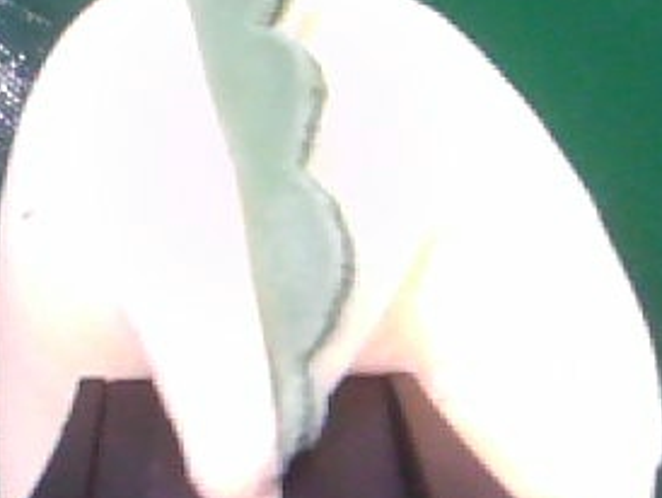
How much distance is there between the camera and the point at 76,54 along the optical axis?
12.1 centimetres

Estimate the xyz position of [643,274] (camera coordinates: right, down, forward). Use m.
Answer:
(0.047, 0.004, 0.186)

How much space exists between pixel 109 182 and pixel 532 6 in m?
0.102

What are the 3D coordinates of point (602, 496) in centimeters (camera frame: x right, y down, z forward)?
(2.9, 2.6, 13.2)

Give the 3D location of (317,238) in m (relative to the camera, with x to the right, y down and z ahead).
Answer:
(-0.001, -0.001, 0.101)

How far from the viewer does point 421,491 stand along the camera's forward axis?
0.090 meters

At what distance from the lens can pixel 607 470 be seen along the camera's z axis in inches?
5.17

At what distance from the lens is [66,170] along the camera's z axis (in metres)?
0.111

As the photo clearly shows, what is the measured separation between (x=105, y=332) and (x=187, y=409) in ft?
0.064

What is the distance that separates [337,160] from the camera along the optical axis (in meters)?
0.112

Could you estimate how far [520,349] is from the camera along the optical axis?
11.8 cm

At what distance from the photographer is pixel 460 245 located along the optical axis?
0.115 metres

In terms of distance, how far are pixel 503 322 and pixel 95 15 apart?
0.175 feet

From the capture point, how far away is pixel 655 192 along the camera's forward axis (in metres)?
0.188

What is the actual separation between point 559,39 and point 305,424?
4.47 inches

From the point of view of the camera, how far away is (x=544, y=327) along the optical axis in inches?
4.73
